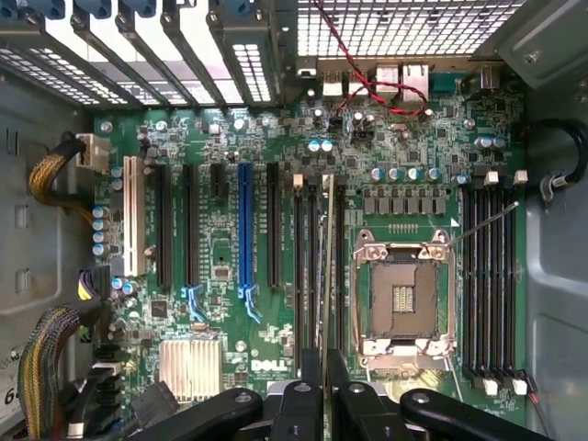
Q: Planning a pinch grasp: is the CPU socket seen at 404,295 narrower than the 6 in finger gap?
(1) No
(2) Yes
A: (2)
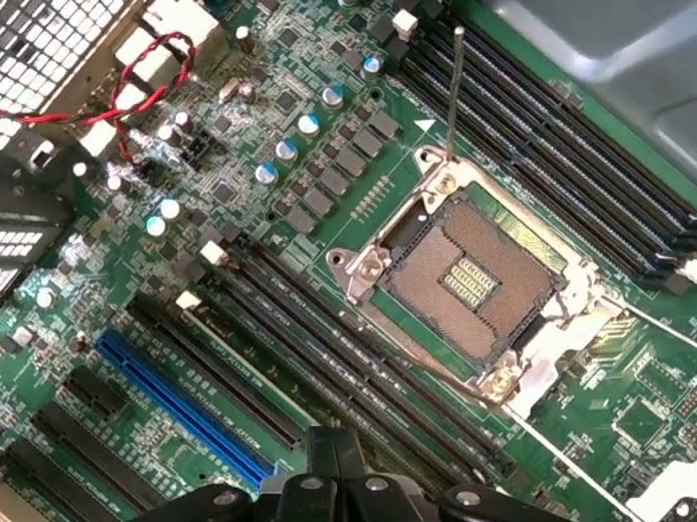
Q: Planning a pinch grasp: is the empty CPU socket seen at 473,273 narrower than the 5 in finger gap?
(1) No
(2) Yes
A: (2)
